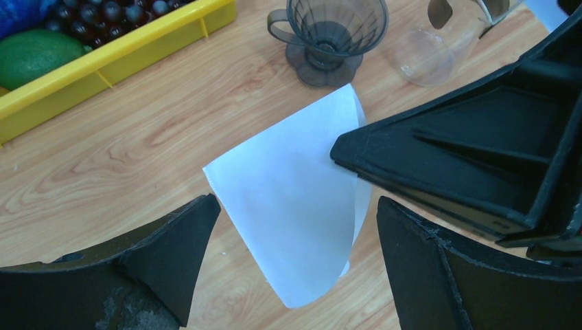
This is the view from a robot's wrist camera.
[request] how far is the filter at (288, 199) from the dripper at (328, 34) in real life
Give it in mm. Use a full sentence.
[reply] The distance of the dripper at (328, 34) from the filter at (288, 199) is about 271 mm.
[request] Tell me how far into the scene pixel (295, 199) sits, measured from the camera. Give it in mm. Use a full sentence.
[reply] Along the camera's viewing axis, pixel (295, 199) is 153 mm out.
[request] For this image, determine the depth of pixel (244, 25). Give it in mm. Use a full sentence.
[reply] In this image, the depth of pixel (244, 25) is roughly 379 mm.
